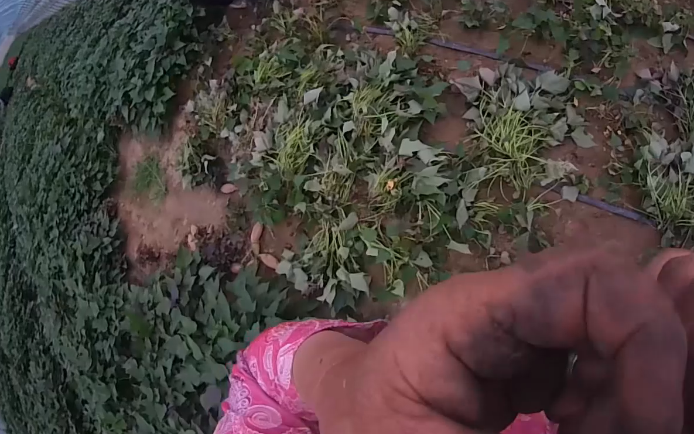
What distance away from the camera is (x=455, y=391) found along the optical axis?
75mm

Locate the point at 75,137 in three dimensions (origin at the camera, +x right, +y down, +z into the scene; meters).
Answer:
(-2.172, -0.547, 2.197)

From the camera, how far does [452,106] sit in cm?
122.6

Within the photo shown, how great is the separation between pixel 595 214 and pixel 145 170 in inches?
88.68

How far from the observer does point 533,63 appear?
3.642 feet

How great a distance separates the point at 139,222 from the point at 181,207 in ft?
1.049

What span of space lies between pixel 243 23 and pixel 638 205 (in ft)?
6.928

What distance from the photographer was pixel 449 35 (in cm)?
127.3

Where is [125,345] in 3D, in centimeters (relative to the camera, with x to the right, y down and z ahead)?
(-112.8, 66.9, 149.1)

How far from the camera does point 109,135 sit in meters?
2.108

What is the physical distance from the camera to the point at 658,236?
2.644 ft

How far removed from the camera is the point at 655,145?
2.621 feet

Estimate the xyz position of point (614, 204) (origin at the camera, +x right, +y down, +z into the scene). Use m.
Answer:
(0.848, -0.022, 0.919)

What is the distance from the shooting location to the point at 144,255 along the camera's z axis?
5.439ft

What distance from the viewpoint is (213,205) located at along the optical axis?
1697 mm
